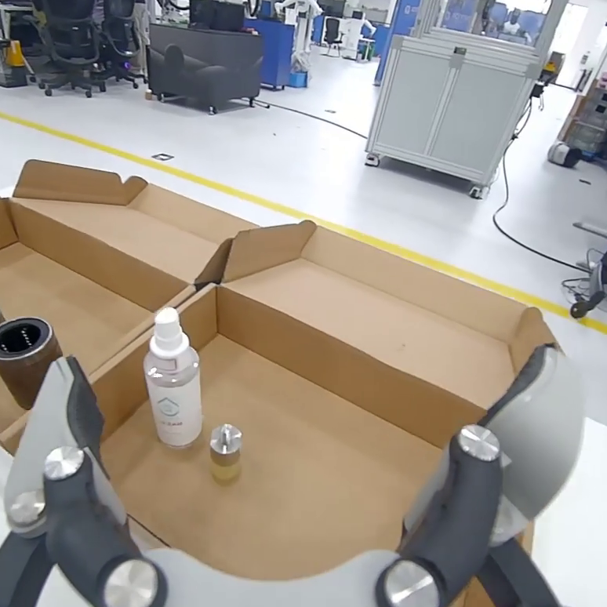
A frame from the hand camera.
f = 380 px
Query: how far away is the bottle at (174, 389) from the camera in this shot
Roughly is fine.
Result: about 28 centimeters
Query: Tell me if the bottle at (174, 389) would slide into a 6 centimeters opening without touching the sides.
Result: yep
